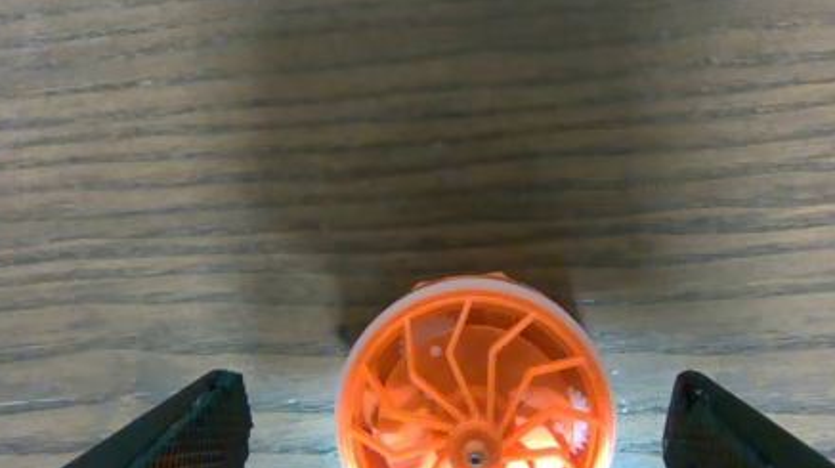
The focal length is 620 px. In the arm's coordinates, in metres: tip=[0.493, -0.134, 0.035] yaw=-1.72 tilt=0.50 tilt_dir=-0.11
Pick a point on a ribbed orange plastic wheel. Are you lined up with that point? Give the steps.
Ribbed orange plastic wheel: at (476, 405)
Where the gripper would land: (442, 382)
Gap right in the picture ≈ 0.006 m
Gap up in the picture ≈ -0.004 m
Picture right, in the arm's axes = (cos(yaw), sin(yaw)) = (cos(-1.72), sin(-1.72)) = (-0.149, -0.989)
Picture up, in the arm's axes = (-sin(yaw), cos(yaw)) = (0.989, -0.149)
Move = gap right × picture right + gap up × picture up = 0.006 × (-0.149, -0.989) + (-0.004) × (0.989, -0.149) = (-0.005, -0.005) m
Goal = tip + move = (0.493, -0.134) + (-0.005, -0.005) = (0.488, -0.139) m
Length of the move = √((-0.005)² + (-0.005)²) = 0.007 m
Lined up (within 0.02 m)? 0.007 < 0.02, so yes
